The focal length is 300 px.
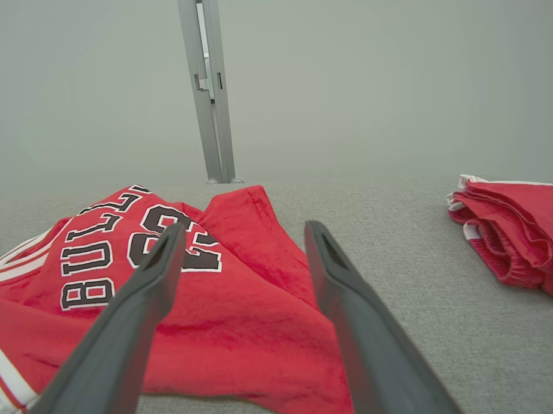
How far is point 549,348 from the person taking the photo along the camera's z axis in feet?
0.748

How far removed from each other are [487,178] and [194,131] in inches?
28.36

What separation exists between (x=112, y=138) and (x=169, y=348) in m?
0.685

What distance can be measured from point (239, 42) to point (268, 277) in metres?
0.551

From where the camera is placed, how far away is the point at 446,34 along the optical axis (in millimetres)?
627

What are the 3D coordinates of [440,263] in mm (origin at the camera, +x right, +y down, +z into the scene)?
(152, 53, 300)

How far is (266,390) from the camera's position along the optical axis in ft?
0.605

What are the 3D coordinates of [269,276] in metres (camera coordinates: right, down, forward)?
(-0.006, 0.061, 0.266)

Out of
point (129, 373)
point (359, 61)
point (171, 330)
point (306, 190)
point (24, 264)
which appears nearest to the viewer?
point (129, 373)

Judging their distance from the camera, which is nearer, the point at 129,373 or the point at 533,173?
the point at 129,373

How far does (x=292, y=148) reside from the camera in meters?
0.744

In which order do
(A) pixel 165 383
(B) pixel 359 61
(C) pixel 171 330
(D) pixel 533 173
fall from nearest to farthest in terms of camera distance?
(A) pixel 165 383
(C) pixel 171 330
(B) pixel 359 61
(D) pixel 533 173

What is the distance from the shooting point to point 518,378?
210mm

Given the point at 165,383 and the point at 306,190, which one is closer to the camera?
the point at 165,383

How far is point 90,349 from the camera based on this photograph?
2.25 inches

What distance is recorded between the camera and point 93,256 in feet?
0.789

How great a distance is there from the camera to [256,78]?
660 millimetres

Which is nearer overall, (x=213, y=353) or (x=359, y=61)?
(x=213, y=353)

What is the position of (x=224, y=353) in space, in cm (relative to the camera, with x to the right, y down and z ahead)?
(-3.6, 10.2, 20.2)

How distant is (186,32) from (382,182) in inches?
19.85

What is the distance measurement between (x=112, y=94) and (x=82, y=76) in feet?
0.261

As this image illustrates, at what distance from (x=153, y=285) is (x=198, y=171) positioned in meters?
0.725

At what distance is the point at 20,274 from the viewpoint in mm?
261
